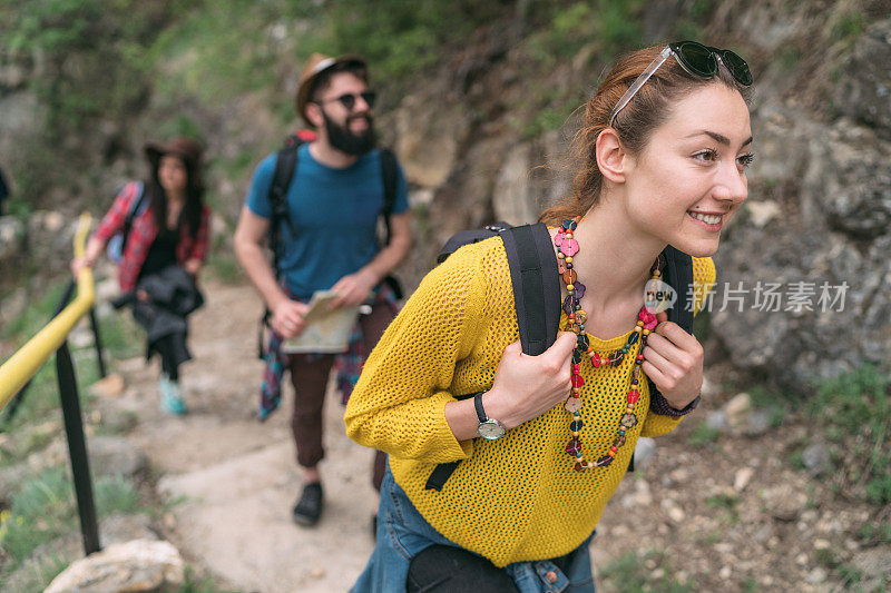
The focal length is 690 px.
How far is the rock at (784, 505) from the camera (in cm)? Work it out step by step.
Endpoints: (762, 499), (807, 499)
Physical span ≈ 20.8 cm
Span in the image = 807 - 762 = 45 px
Distance = focal length × physical span / span in the image = 690 × 20.8 / 45 = 318.9 cm
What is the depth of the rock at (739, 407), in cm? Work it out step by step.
Endpoints: (749, 395), (726, 419)
Physical span ≈ 17.8 cm
Span in the image = √((749 - 726)² + (419 - 395)²) = 33 px
Distance = focal length × physical span / span in the image = 690 × 17.8 / 33 = 372.2 cm
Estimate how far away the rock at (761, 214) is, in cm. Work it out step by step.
Endpoints: (746, 209), (781, 209)
Physical span ≈ 19.2 cm
Span in the image = 781 - 746 = 35 px
Distance = focal length × physical span / span in the image = 690 × 19.2 / 35 = 378.5 cm
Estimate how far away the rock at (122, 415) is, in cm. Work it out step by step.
Endpoints: (100, 420), (139, 420)
Physical span ≈ 26.4 cm
Span in the image = 139 - 100 = 39 px
Distance = focal length × physical span / span in the image = 690 × 26.4 / 39 = 467.1 cm
